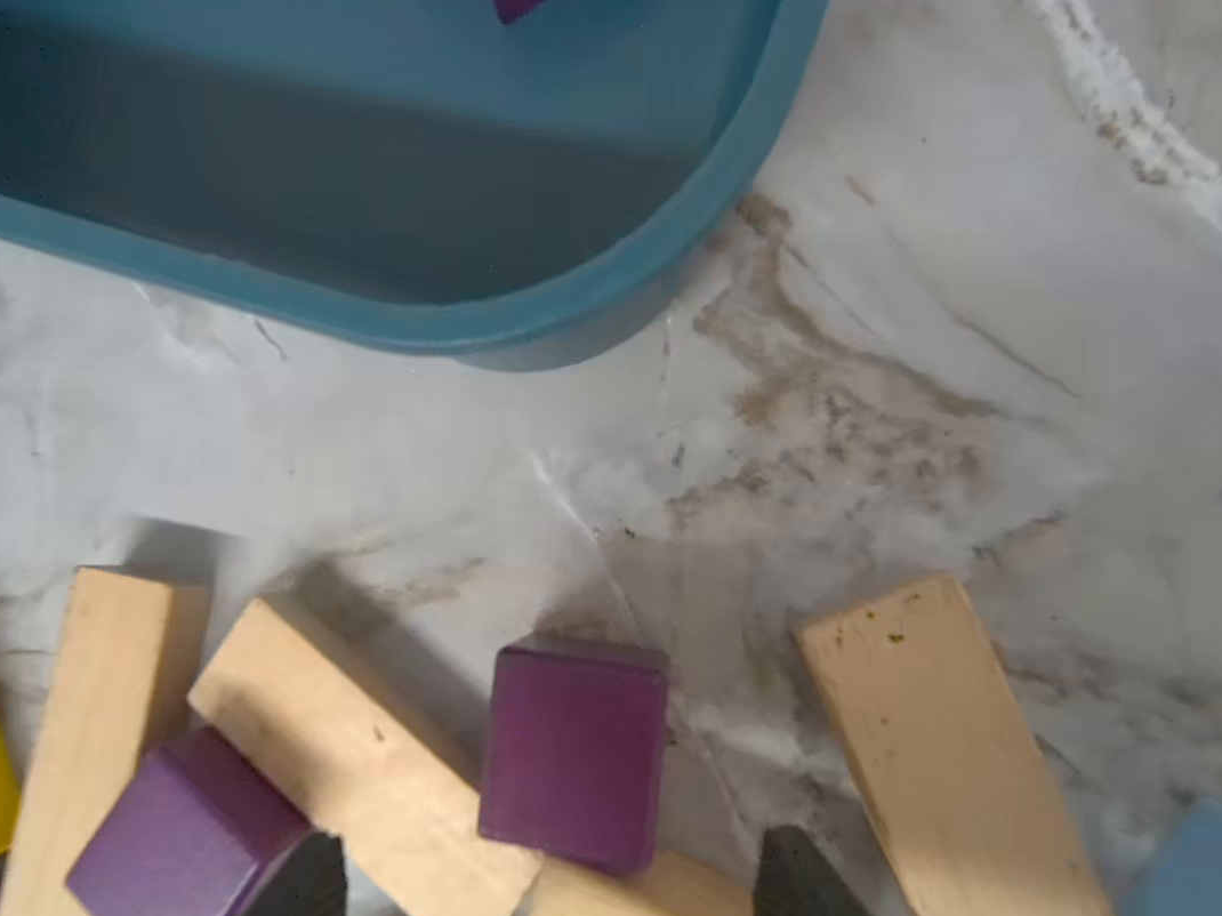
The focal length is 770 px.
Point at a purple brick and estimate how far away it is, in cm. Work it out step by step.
Location: (572, 755)
Edge pixels: (485, 746), (663, 765)
Span in pixels = sqrt((663 - 485)**2 + (765 - 746)**2) = 179 px
Actual span ~ 3.0 cm
Depth = focal length * actual span / span in pixels = 770 * 3.0 / 179 = 12.9 cm
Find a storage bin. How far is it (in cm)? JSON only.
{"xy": [571, 166], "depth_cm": 17.0}
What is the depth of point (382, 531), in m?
0.168
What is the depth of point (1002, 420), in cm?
15.2
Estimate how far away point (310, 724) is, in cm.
15.0
